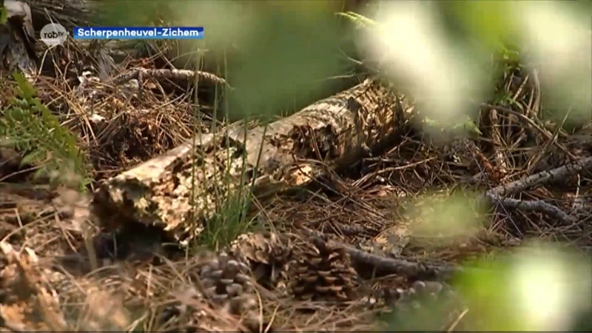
**Question:** Tell me which of the fallen log seen at (x=251, y=161) and the pine cone seen at (x=324, y=274) sits nearer to the lens.
**Answer:** The pine cone

**Question:** Could you estimate how far the surface at (x=130, y=134) is from the camera? Roughly is fine.
**Answer:** Approximately 1077 millimetres

**Question:** I'm checking: the fallen twig seen at (x=169, y=75) further than 600 millimetres from the camera? Yes or no?
**Answer:** Yes

**Question:** What is the depth value of the surface at (x=74, y=171)? Roughly is fine.
**Answer:** Approximately 953 millimetres

**Question:** Give me the depth of the surface at (x=35, y=216). Roughly is fine.
**Answer:** Approximately 895 millimetres

**Question:** What's the camera depth reading for the surface at (x=444, y=220)? Roughly is fine.
**Answer:** Approximately 985 millimetres

**Question:** Using depth, how far is the pine cone seen at (x=324, y=274) from the fallen log seen at (x=251, y=161)? Roughly is fine.
**Answer:** Approximately 182 millimetres

